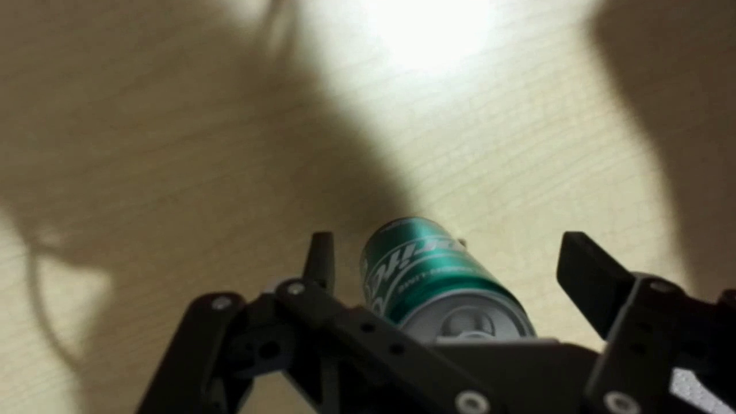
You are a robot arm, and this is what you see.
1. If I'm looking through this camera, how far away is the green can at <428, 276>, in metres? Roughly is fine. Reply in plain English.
The green can at <428, 276> lies at roughly 0.15 metres from the camera.
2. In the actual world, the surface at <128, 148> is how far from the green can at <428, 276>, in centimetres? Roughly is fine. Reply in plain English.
Going straight from the surface at <128, 148> to the green can at <428, 276> covers 17 centimetres.
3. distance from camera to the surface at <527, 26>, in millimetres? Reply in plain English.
Relative to the camera, the surface at <527, 26> sits at a depth of 219 millimetres.
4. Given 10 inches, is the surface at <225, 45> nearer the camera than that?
yes
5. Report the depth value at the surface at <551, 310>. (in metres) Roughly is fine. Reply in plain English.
Relative to the camera, the surface at <551, 310> sits at a depth of 0.25 metres.
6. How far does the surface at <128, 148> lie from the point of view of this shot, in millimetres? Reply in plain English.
The z-distance from the camera to the surface at <128, 148> is 215 millimetres.
